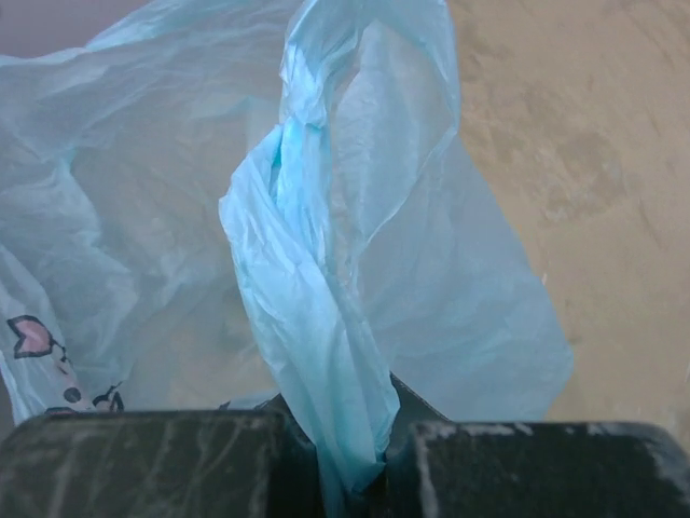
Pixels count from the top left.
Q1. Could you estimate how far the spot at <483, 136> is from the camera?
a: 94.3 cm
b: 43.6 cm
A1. b

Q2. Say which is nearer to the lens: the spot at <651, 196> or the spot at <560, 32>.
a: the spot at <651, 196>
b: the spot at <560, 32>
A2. a

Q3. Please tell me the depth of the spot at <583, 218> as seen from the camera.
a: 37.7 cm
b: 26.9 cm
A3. a

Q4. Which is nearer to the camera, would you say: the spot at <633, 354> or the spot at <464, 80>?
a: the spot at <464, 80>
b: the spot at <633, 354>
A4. b

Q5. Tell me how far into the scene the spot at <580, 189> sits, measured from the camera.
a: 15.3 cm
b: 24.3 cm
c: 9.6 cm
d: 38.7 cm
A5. d

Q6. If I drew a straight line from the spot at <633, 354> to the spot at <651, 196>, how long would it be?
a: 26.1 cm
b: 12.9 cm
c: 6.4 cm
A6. b

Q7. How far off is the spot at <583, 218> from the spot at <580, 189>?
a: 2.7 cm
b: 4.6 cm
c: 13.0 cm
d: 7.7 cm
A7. a

